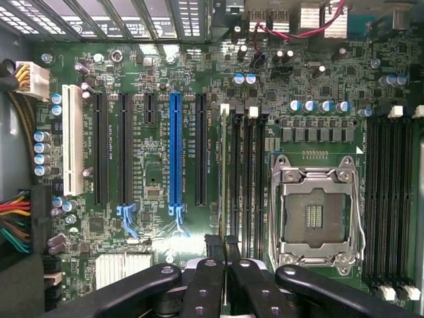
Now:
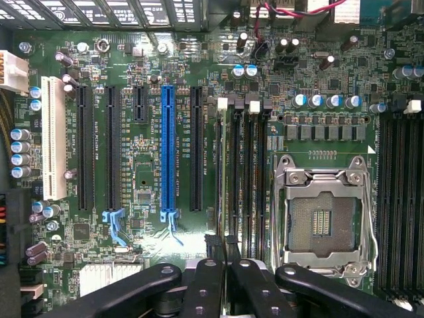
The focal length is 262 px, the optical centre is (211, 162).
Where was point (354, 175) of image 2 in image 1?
[344, 173]
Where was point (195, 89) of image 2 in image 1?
[200, 95]
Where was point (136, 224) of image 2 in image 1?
[146, 218]
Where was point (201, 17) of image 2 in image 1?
[206, 31]
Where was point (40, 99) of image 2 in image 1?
[60, 104]
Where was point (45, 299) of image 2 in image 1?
[63, 286]
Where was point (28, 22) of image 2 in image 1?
[50, 36]
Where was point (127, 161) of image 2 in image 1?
[138, 161]
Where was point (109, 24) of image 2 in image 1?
[122, 37]
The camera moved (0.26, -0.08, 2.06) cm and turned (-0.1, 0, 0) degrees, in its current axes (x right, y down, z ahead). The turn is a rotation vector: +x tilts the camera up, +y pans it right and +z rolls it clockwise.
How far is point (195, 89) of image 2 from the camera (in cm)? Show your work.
Same point in image 1: (200, 95)
Lens distortion: small
With the camera's turn undone = (200, 95) rotated by (0.1, 0, 0) degrees = (200, 95)
Shift in y = 95 - 89 = 6 px, too small to triangulate
Depth by eye ≈ 18.9 cm
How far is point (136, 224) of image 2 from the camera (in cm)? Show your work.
Same point in image 1: (146, 218)
Lens distortion: small
With the camera's turn undone = (146, 218) rotated by (0.1, 0, 0) degrees = (146, 218)
Shift in x = 146 - 136 = 10 px
Pixels from centre = 146 - 211 = -65 px
Depth = (focal length · move right - pixels from centre · move ahead) / shift = (262 · 0.26 - (-65) · 2.06) / 10 = (68.12 - (-133.9)) / 10 = 202.02 / 10 = 20.2 cm
